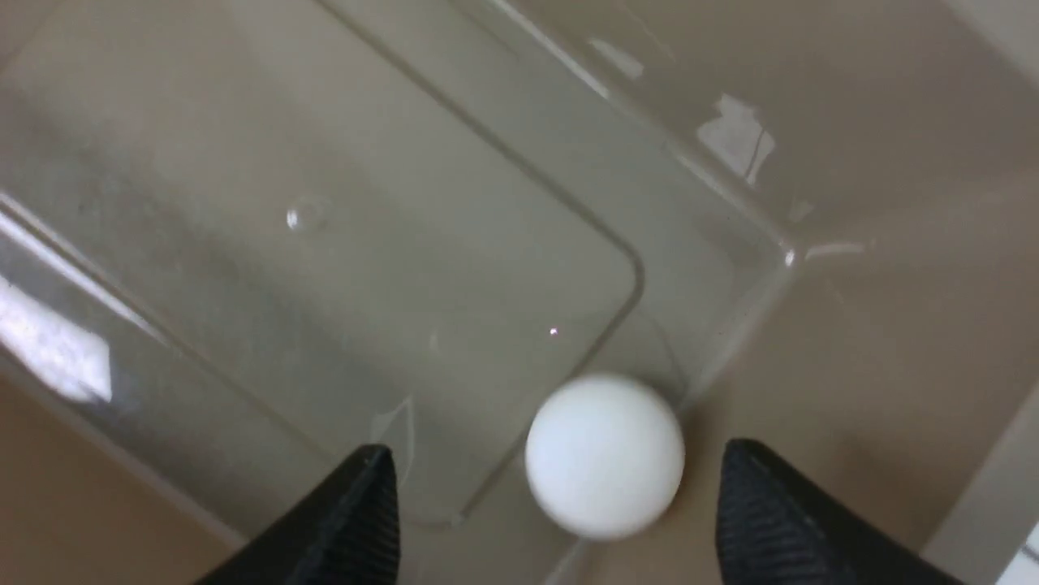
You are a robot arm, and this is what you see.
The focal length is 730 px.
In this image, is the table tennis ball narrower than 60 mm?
Yes.
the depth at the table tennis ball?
About 172 mm.
